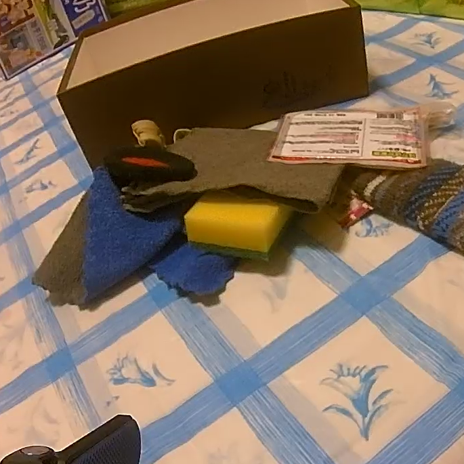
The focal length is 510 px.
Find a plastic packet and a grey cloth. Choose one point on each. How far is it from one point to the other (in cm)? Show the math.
Plastic packet: at (367, 137), depth ≈ 45.0 cm
Grey cloth: at (232, 159), depth ≈ 44.0 cm
Offset in the image plane ≈ 12.5 cm
Depth offset = 45.0 − 44.0 = 1.0 cm
Distance = √(offset in the image plane² + depth offset²) = √(12.5² + 1.0²) = 12.5 cm
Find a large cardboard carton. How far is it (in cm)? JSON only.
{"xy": [258, 49], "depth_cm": 48.6}
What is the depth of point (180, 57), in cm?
46.9
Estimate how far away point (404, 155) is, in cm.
42.8
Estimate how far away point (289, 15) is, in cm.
68.0
